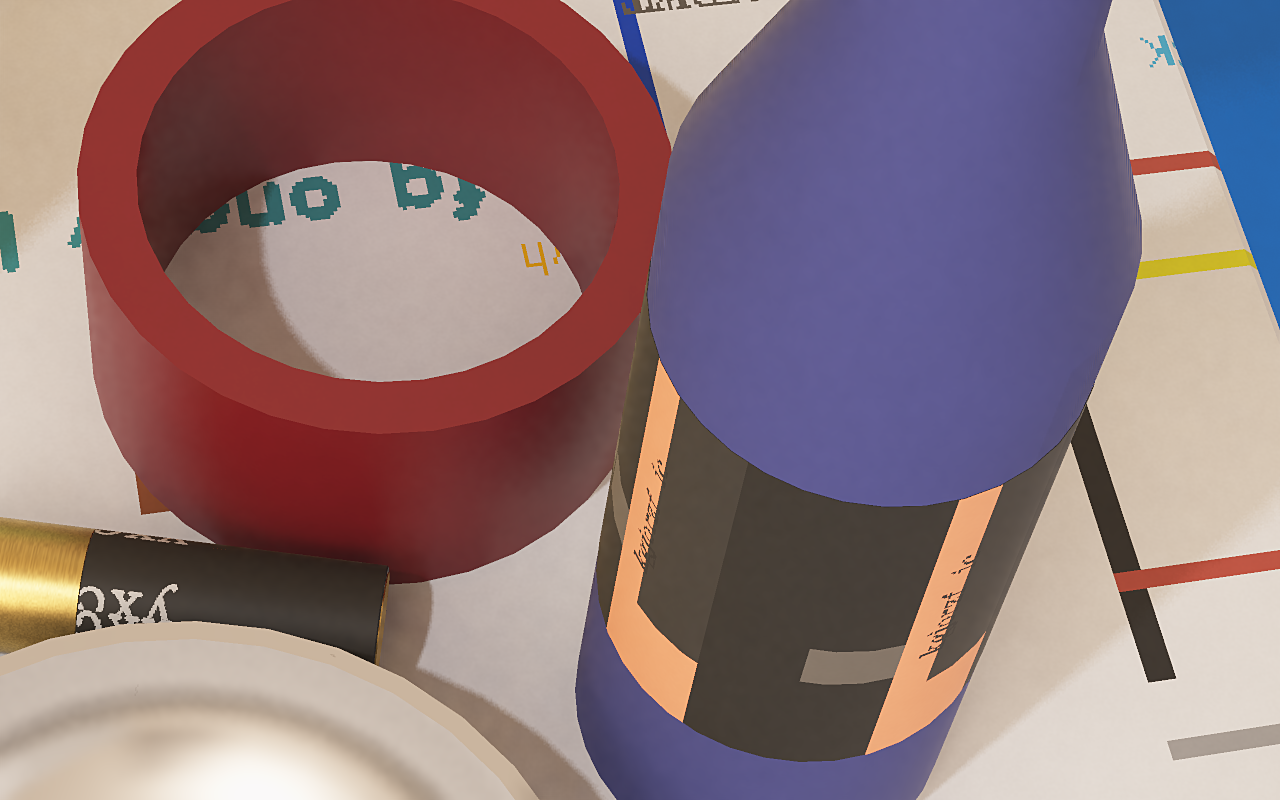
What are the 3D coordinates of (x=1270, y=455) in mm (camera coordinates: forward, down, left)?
(545, 10, -109)

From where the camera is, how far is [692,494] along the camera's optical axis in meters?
0.41

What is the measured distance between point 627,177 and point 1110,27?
13.1cm

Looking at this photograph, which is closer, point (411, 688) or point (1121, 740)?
point (411, 688)

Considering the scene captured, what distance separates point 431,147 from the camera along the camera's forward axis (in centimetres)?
55.3

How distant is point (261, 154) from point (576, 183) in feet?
0.19

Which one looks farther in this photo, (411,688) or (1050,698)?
(1050,698)

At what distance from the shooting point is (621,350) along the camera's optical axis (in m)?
0.49

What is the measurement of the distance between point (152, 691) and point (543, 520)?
0.07 meters

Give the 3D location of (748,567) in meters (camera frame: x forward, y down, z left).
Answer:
(0.418, 0.022, -0.014)

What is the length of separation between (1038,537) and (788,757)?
0.09 m

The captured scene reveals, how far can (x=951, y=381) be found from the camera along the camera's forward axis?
1.231ft

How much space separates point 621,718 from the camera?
0.48 metres

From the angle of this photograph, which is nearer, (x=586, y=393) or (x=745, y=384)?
(x=745, y=384)

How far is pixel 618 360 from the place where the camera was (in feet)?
1.62

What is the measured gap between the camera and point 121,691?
1.556 ft

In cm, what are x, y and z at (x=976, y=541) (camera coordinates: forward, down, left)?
(41.2, 1.8, -4.4)

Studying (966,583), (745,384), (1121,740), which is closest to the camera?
(745,384)

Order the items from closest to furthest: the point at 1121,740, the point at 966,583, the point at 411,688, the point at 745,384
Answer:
the point at 745,384, the point at 966,583, the point at 411,688, the point at 1121,740

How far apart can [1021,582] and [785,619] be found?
0.11 m

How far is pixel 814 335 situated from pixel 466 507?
13.5 centimetres

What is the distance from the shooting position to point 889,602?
1.376ft

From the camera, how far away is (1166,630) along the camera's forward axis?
1.720ft
